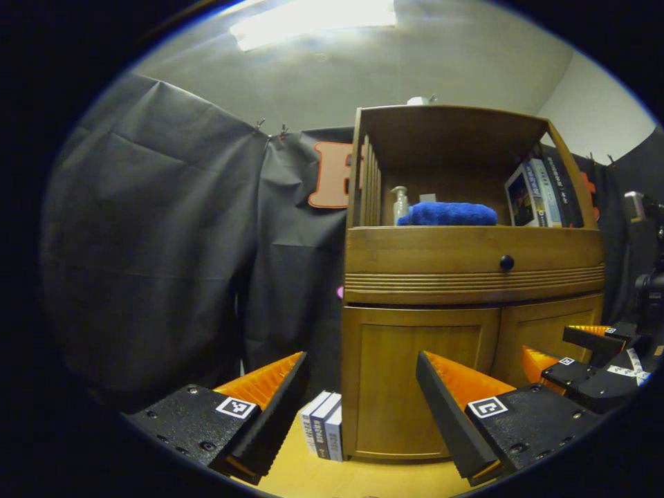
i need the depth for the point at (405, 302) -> 33.7 cm
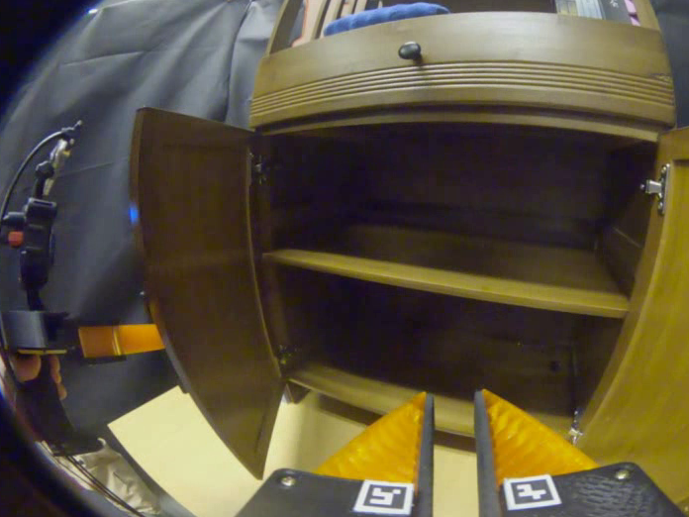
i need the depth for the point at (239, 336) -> 34.6 cm
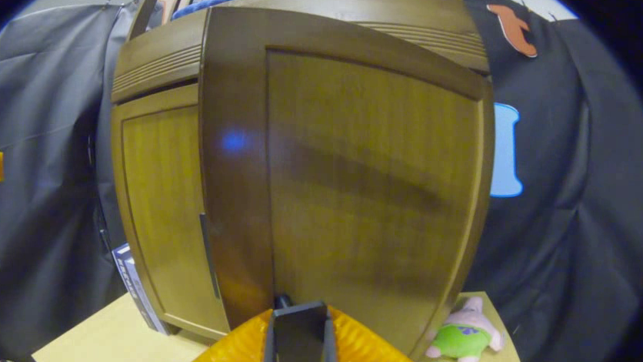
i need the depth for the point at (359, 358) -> 7.6 cm
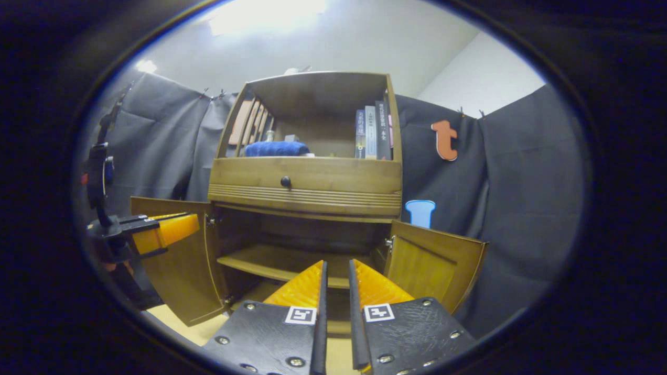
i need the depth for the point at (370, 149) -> 43.4 cm
